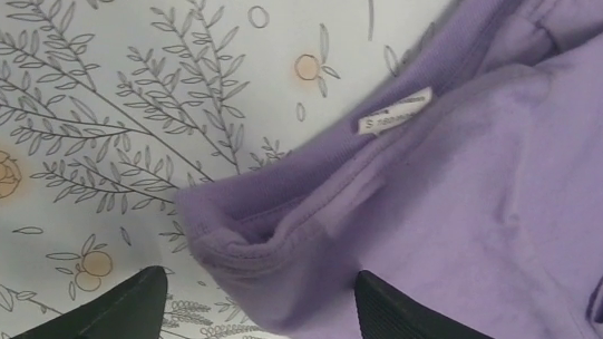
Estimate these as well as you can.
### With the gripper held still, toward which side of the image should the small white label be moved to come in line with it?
left

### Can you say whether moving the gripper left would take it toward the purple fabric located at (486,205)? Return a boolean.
false

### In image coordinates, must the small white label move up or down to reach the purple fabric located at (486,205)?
down

